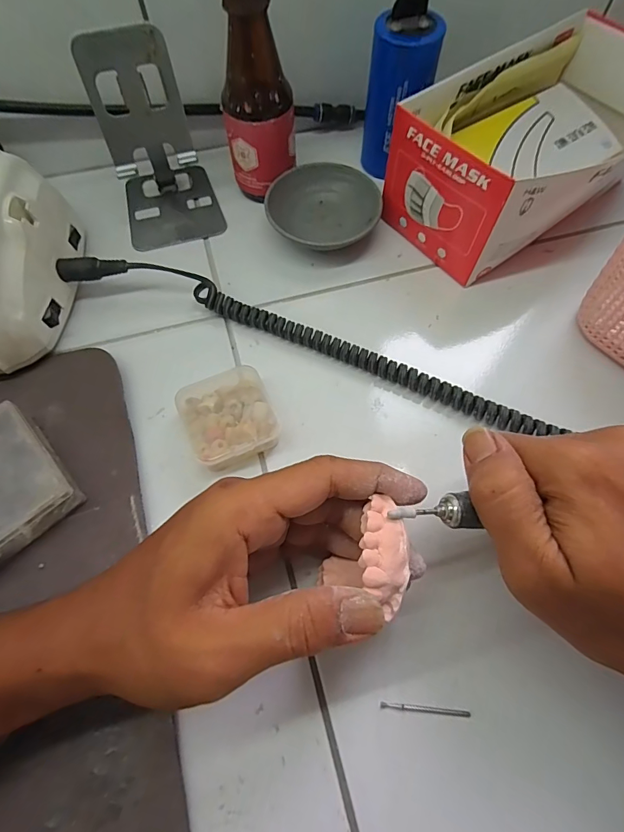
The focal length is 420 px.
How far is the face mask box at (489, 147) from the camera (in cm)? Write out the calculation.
Opposite edges: (382, 217), (623, 47)
True size ≈ 23.1 cm
Size in pixels = √((623 − 382)² + (217 − 47)²) = 295 px
Distance from the camera = focal length × true size / size in pixels = 420 × 23.1 / 295 = 32.9 cm
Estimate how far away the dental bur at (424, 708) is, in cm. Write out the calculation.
Opposite edges: (379, 705), (470, 714)
True size ≈ 4.6 cm
Size in pixels = √((470 − 379)² + (714 − 705)²) = 91 px
Distance from the camera = focal length × true size / size in pixels = 420 × 4.6 / 91 = 21.2 cm
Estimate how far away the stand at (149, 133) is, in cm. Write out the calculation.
Opposite edges: (114, 28), (181, 243)
True size ≈ 16.7 cm
Size in pixels = √((181 − 114)² + (243 − 28)²) = 225 px
Distance from the camera = focal length × true size / size in pixels = 420 × 16.7 / 225 = 31.2 cm
